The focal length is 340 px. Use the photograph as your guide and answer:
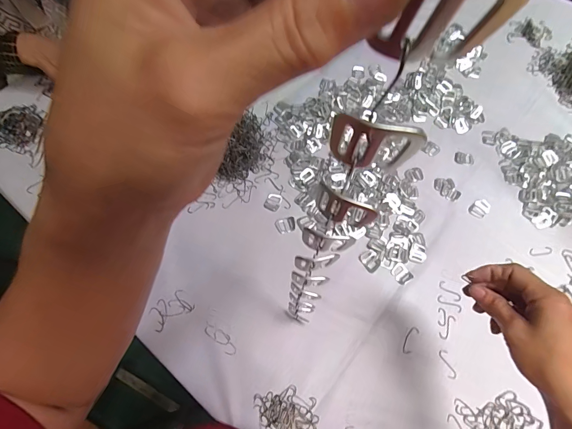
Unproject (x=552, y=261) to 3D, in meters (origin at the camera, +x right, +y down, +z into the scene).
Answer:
(0.443, 0.079, 0.560)

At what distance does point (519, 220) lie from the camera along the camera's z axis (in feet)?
1.940

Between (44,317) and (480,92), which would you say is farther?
(480,92)

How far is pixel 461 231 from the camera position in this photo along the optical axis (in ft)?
1.895

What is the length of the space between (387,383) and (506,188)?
417 mm

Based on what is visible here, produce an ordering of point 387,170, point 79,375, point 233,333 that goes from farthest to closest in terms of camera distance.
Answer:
point 387,170 > point 233,333 > point 79,375

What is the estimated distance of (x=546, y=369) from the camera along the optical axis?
0.252 meters

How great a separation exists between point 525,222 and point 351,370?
0.403m

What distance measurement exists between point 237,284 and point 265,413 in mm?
182

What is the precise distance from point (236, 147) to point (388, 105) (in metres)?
0.338

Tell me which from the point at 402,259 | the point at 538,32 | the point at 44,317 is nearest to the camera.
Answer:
the point at 44,317

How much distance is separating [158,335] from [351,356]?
0.925ft

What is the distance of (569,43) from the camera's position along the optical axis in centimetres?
80.1

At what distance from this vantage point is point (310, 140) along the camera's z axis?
64.7cm

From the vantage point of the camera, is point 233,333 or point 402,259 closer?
point 233,333

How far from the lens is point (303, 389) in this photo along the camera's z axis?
0.467m

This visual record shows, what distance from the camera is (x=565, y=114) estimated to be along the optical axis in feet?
2.311

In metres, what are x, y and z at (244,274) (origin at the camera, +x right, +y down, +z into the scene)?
(-0.067, 0.096, 0.537)

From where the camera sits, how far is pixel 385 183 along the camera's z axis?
603mm

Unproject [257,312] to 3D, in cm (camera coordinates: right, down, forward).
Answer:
(-4.2, 14.8, 50.8)

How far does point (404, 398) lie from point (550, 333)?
0.868 ft

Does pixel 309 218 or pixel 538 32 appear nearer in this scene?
pixel 309 218

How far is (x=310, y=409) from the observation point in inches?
17.95
